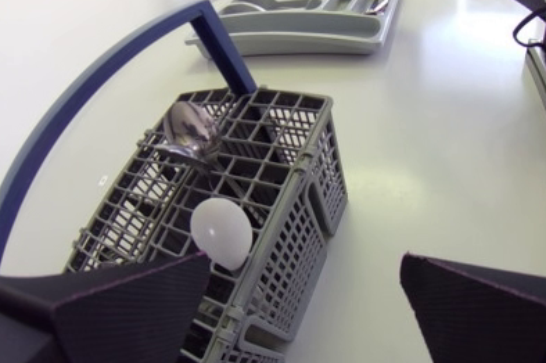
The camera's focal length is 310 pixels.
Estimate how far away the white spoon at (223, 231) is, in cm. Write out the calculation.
True size ≈ 3.2 cm
Edges: (192, 211), (250, 249)
Size in pixels = √((250 − 192)² + (249 − 211)²) = 69 px
Depth = focal length × true size ÷ size in pixels = 310 × 3.2 ÷ 69 = 14.4 cm
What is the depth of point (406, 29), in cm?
46.6
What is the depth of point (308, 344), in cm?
22.9
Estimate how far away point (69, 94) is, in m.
0.107
